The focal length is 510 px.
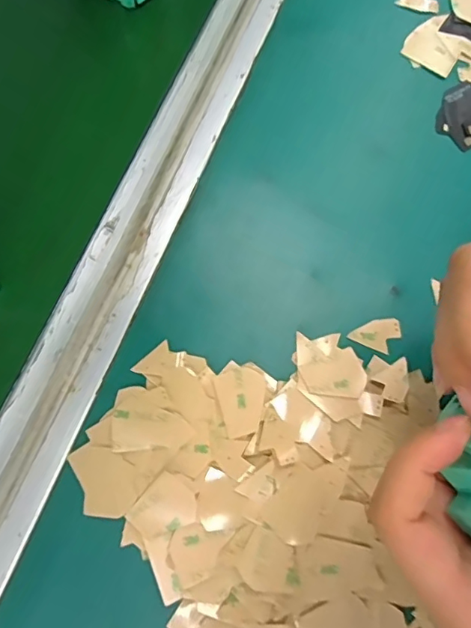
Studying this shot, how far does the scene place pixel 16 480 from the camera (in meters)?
0.237

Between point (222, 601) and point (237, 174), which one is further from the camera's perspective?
point (237, 174)

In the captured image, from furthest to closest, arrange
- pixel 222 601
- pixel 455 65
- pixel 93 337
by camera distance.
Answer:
pixel 455 65, pixel 93 337, pixel 222 601

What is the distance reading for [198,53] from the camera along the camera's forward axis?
0.945 feet

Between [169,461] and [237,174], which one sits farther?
[237,174]

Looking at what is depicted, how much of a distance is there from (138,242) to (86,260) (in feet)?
0.094

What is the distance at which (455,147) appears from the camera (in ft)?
0.929

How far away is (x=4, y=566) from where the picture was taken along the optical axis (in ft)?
0.758

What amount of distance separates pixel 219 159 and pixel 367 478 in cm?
17.9

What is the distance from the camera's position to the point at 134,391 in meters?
0.246

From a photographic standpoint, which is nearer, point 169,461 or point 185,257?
point 169,461

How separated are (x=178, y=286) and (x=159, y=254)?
0.065 feet

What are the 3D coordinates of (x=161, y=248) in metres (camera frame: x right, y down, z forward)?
(-0.039, -0.035, 0.265)

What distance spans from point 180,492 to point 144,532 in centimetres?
2.3

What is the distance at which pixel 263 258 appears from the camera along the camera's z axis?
0.268 meters

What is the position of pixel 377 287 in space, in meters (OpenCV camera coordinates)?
(0.073, -0.015, 0.263)

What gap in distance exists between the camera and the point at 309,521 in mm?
231

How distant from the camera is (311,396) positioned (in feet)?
0.808

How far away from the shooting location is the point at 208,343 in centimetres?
25.5

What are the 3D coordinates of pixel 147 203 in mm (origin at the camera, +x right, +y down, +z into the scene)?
(-47, -60, 266)

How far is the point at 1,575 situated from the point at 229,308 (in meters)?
0.155

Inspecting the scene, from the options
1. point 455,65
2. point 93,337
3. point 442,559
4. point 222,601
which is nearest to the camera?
point 442,559
